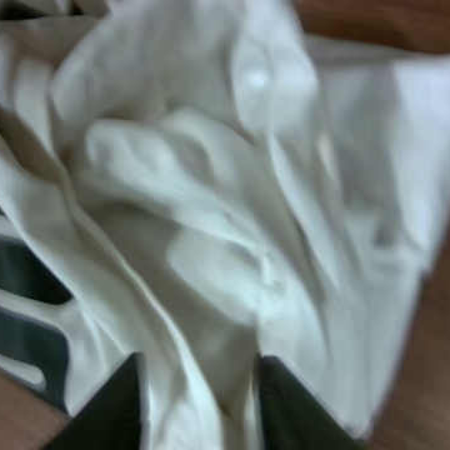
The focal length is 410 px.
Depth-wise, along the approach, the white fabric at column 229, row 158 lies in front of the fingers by 6 cm.
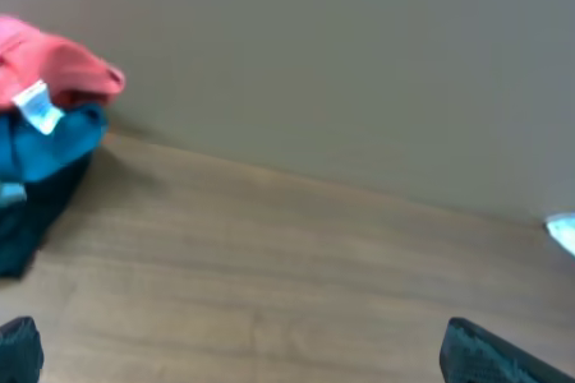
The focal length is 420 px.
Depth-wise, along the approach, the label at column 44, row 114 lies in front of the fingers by 29 cm.
